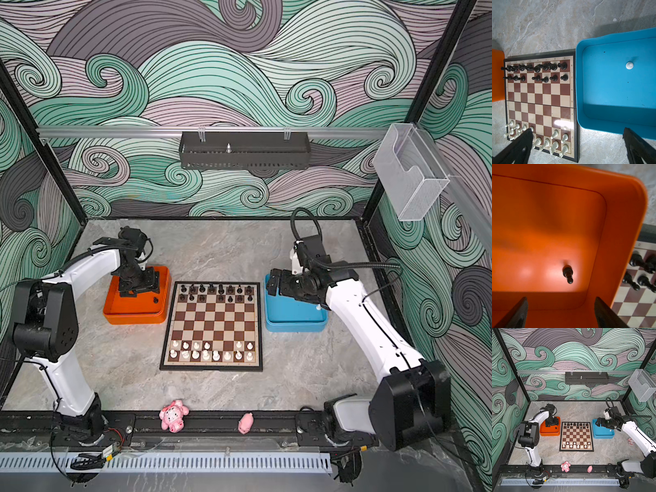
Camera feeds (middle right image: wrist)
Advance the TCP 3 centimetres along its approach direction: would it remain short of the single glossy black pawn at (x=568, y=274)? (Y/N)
Y
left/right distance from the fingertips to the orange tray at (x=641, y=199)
6.2 centimetres to the right
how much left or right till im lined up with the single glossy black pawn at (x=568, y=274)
1.2 centimetres to the right
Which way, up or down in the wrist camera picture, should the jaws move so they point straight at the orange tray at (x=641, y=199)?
Up
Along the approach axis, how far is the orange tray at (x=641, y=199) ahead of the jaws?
About 1.5 centimetres
